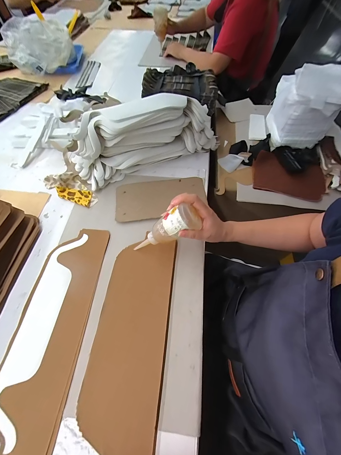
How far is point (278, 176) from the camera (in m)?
0.571
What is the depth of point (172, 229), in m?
0.382
